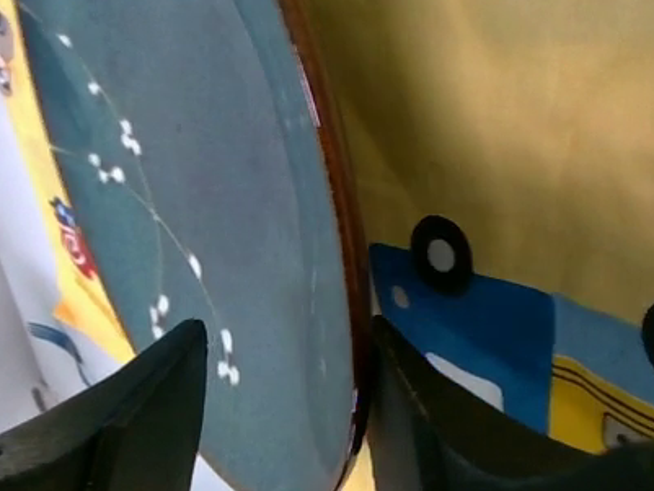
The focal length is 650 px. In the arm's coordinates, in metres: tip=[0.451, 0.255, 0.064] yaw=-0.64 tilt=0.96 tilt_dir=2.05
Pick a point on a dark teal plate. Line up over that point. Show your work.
Dark teal plate: pixel (190, 118)
Going straight down, the gripper lands at: (321, 309)
Gap right in the picture ~ -0.064 m
Gap up in the picture ~ 0.031 m
Picture right, in the arm's axes = (cos(yaw), sin(yaw)) = (cos(-0.64), sin(-0.64)) = (0.802, -0.597)
Picture up, in the arm's axes = (-sin(yaw), cos(yaw)) = (0.597, 0.802)
Move = gap right * picture right + gap up * picture up = -0.064 * (0.802, -0.597) + 0.031 * (0.597, 0.802) = (-0.033, 0.063) m
Goal = tip + move = (0.451, 0.255) + (-0.033, 0.063) = (0.418, 0.318) m
Distance to move = sqrt((-0.033)**2 + 0.063**2) = 0.071 m
Already lined up (within 0.02 m)? 0.071 >= 0.02, so no
